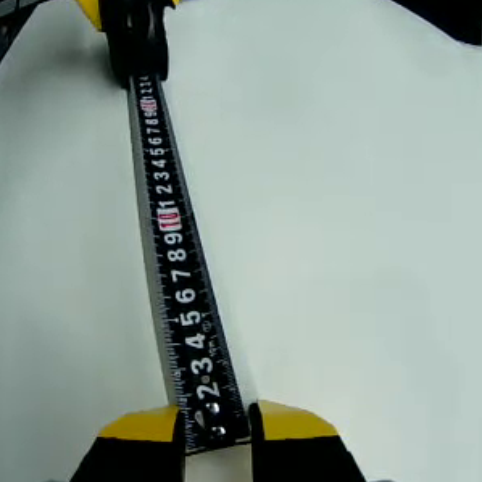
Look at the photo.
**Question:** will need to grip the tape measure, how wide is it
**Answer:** The true width of the tape measure is 0.025 m.

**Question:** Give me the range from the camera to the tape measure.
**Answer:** The camera sees the tape measure at a depth of 0.126 m.

